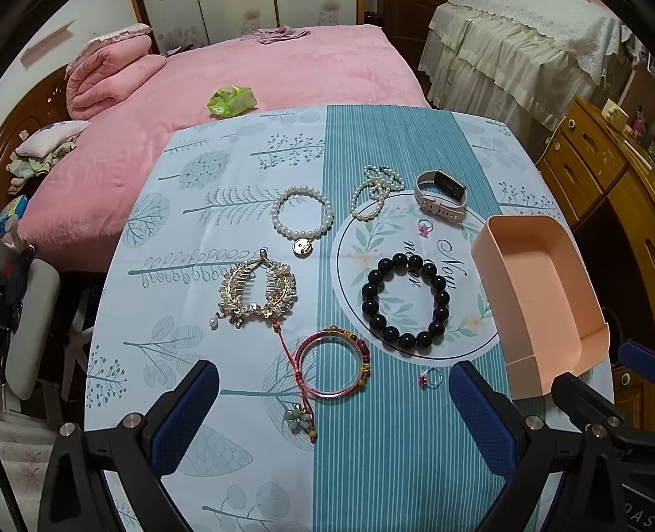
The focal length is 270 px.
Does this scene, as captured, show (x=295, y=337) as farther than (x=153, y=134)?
No

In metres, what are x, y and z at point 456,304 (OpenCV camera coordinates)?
(0.125, 0.036, 0.243)

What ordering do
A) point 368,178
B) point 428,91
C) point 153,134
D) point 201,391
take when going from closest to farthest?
point 201,391 < point 368,178 < point 153,134 < point 428,91

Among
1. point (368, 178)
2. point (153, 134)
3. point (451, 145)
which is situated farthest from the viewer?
point (153, 134)

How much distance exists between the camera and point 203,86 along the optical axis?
86.2 cm

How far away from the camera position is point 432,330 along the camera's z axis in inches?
8.76

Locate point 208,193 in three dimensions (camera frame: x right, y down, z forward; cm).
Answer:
(-16.0, -9.9, 33.4)

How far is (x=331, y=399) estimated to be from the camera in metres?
0.208

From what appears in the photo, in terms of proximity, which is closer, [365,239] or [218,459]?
[218,459]

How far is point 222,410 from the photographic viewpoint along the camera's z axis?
204mm

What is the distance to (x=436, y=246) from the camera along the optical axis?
0.276 metres

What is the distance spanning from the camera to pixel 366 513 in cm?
15.4

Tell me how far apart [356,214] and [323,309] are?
0.372ft

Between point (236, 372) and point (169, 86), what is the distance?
1.410 metres

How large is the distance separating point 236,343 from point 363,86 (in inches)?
32.40

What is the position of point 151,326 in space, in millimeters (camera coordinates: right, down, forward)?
(-191, 62, 245)

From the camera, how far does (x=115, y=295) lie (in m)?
0.266

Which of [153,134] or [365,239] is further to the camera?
[153,134]

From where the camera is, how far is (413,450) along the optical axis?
181 mm

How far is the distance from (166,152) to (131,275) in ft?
0.853

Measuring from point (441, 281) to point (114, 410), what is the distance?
0.373 metres

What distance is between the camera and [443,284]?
24.2 centimetres

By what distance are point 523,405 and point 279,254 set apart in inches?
11.59
